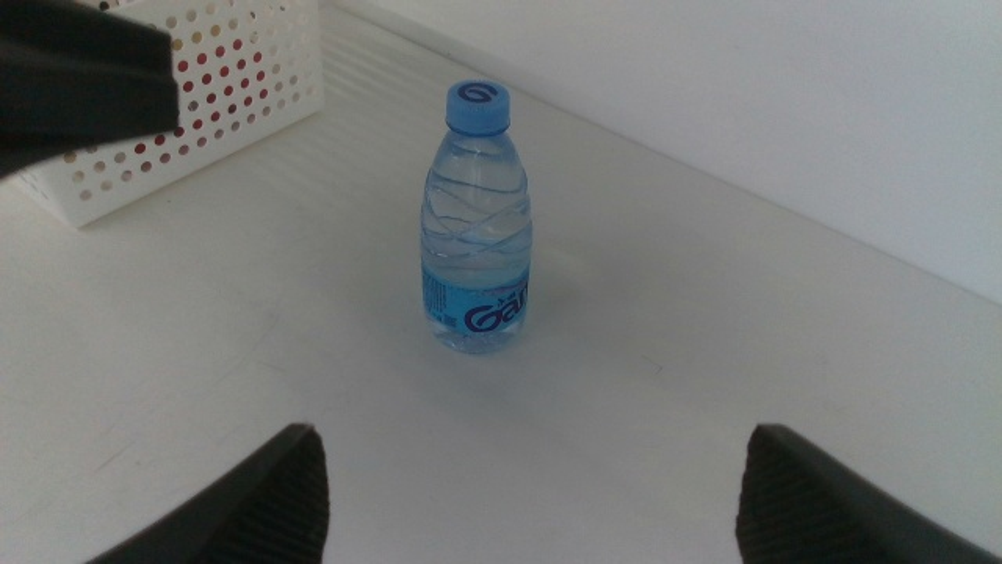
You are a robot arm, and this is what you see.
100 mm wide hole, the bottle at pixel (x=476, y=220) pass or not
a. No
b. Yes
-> b
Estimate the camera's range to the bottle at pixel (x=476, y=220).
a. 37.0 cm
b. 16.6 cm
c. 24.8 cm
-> a
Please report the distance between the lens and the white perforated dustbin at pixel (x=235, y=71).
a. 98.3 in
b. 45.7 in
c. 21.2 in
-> c
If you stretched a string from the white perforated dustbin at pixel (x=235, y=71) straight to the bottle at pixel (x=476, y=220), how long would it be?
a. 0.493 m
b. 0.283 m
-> b
